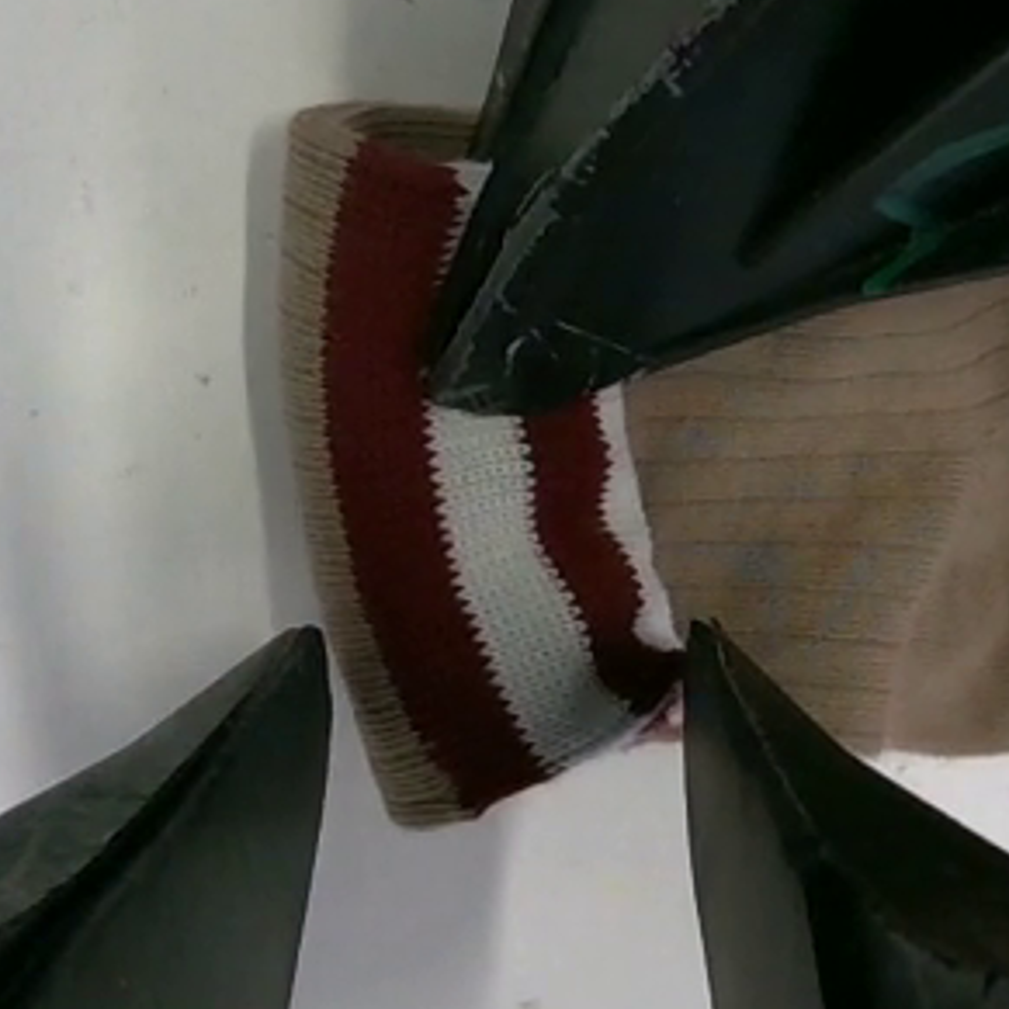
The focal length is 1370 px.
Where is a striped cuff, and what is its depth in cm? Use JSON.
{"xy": [501, 629], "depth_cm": 15.9}
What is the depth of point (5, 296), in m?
0.145
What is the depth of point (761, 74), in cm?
10.5
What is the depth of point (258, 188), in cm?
14.9
